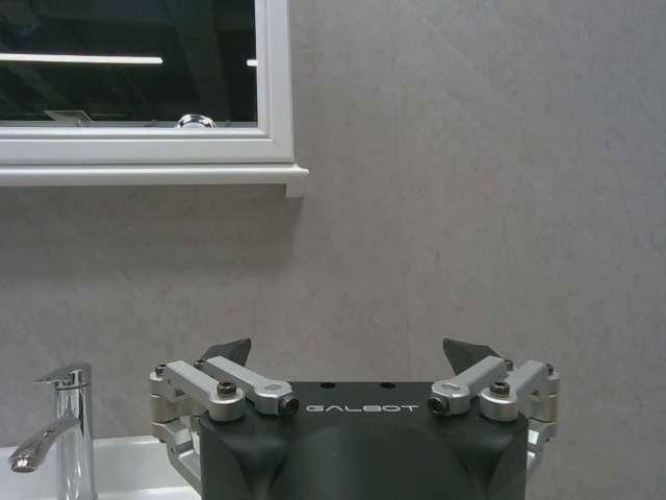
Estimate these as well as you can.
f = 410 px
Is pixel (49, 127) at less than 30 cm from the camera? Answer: Nope
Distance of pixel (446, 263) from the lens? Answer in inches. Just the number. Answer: 27.5
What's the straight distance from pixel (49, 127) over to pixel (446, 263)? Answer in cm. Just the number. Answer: 62.9
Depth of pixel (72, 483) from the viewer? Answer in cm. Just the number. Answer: 52.7
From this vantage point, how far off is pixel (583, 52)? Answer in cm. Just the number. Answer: 74.6
